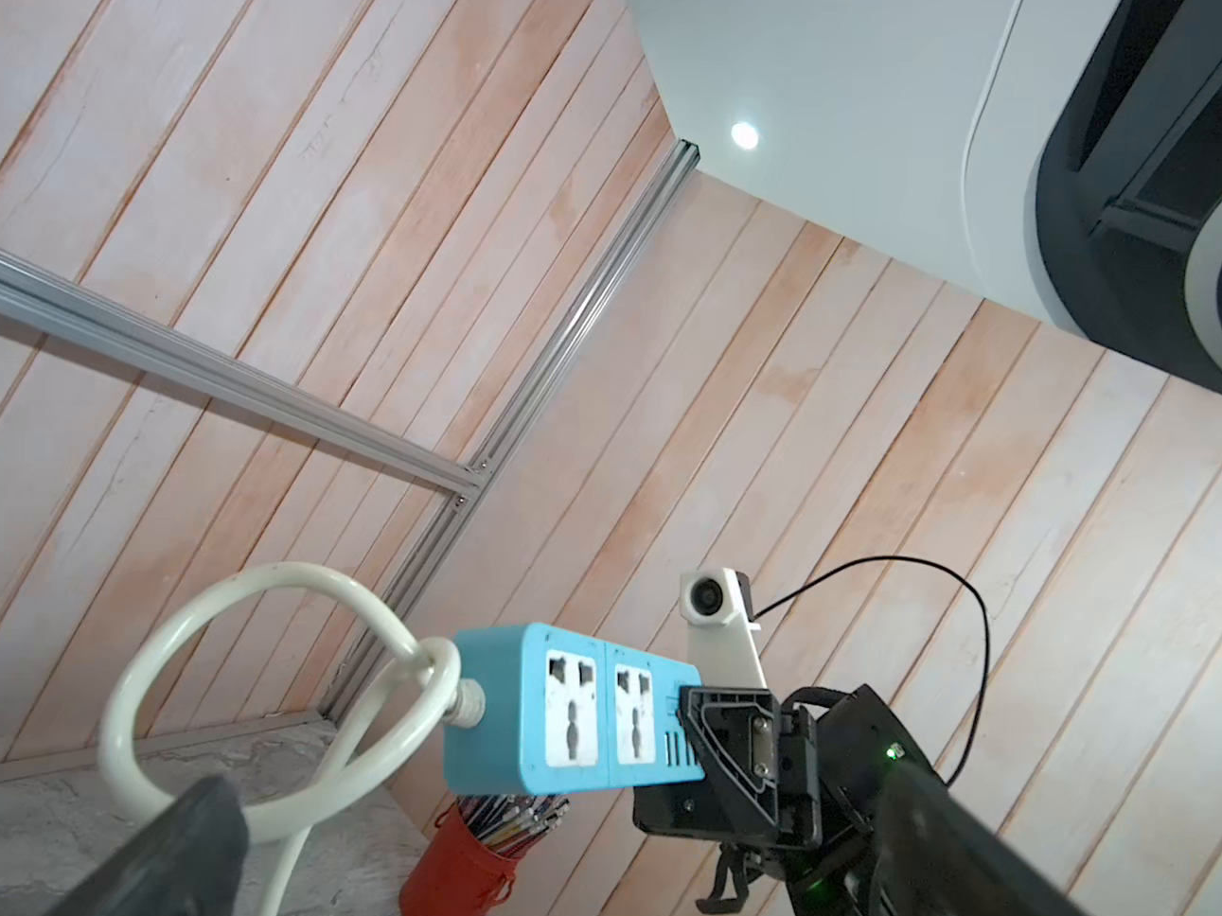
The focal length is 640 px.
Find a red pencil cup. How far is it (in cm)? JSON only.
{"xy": [456, 886], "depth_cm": 65.4}
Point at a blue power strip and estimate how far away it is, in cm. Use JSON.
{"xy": [575, 728], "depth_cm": 20.9}
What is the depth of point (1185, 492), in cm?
67.3
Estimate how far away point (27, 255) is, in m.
0.41
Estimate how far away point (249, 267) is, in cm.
54.5
